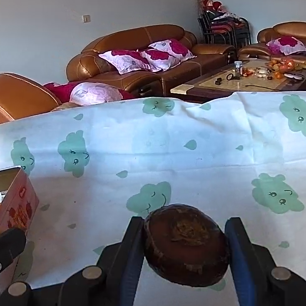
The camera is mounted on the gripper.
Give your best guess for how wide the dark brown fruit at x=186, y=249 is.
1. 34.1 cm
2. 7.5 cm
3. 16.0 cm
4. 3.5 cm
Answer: 4
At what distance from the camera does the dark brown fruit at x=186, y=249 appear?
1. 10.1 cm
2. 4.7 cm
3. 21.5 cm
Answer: 1
